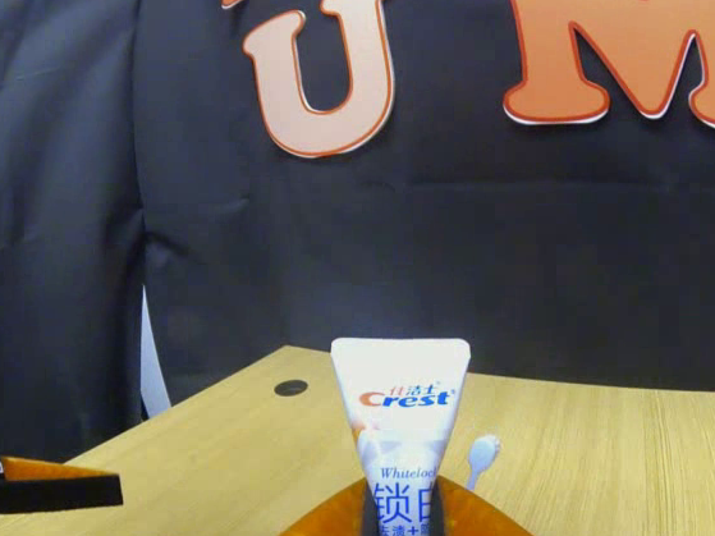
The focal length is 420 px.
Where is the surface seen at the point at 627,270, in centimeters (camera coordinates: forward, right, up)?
(45.0, 34.6, 0.4)

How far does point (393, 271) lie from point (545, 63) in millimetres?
431

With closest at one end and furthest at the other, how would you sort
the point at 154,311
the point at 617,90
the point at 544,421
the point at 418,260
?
the point at 617,90 → the point at 544,421 → the point at 418,260 → the point at 154,311

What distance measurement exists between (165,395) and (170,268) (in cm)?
42.6

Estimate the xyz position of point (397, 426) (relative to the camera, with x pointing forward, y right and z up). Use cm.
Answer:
(12.8, 1.3, -6.0)

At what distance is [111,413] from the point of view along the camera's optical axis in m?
0.89

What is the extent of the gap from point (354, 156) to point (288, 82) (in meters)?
0.22

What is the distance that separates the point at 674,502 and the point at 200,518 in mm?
530

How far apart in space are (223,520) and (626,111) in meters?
0.72

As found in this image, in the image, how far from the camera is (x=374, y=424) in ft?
0.43

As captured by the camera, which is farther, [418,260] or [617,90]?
[418,260]

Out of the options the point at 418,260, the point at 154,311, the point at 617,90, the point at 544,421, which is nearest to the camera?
the point at 617,90

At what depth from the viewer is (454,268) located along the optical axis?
23.74 inches

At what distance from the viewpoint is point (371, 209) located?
0.66 metres

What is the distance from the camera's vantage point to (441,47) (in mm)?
496

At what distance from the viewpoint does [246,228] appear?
844mm

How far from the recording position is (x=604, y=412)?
0.47 meters

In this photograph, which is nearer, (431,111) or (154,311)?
(431,111)

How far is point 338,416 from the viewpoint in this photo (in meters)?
0.58

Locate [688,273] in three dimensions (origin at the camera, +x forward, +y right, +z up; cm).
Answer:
(39.4, 41.2, 0.5)

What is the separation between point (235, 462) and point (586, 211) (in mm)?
597

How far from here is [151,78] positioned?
0.88 m

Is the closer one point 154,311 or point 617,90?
point 617,90
